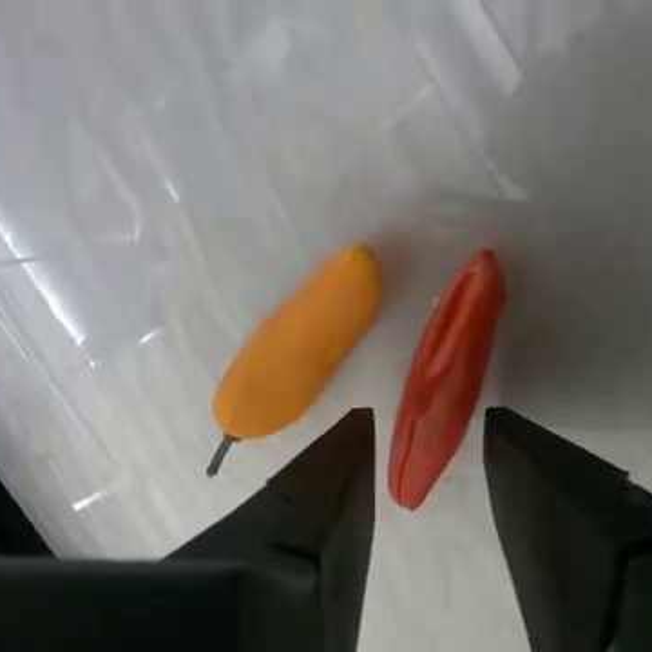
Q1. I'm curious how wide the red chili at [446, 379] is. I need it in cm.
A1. I'd put it at 1.3 centimetres.

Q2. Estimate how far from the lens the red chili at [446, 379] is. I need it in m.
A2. That's 0.102 metres.

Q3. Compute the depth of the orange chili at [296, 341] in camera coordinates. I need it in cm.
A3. The orange chili at [296, 341] sits about 11.4 centimetres away.

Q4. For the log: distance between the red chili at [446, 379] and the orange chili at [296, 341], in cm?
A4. 3.1 centimetres

